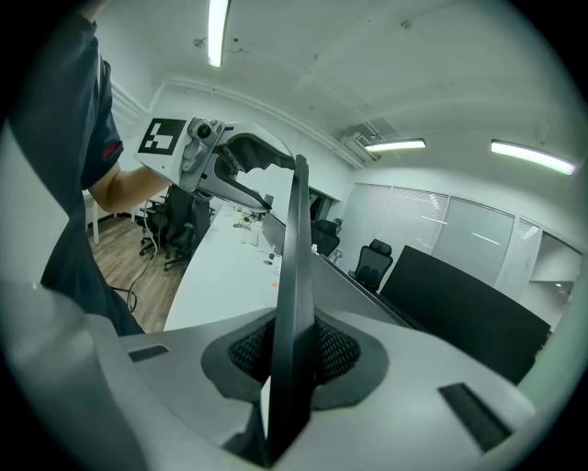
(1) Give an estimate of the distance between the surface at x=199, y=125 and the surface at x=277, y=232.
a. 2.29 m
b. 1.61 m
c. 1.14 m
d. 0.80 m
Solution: c.
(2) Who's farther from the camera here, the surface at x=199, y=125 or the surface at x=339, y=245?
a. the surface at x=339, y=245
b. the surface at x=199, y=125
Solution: a.
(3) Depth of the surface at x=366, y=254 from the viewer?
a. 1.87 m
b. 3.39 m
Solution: a.
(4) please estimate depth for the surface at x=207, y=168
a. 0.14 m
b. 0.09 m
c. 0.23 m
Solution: a.
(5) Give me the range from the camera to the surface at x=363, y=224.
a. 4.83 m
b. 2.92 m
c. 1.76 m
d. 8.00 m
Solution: b.
